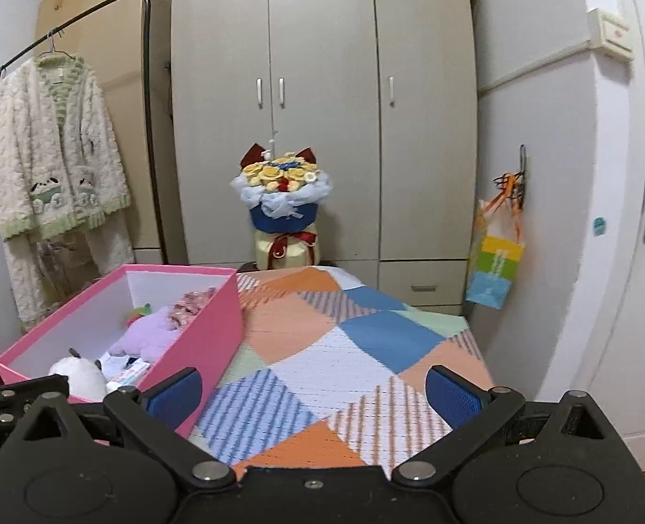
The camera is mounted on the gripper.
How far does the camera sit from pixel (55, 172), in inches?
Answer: 34.4 inches
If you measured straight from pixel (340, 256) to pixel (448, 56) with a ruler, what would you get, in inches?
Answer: 32.6 inches
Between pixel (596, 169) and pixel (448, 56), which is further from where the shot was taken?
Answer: pixel (448, 56)
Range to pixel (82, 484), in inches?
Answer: 1.6 inches
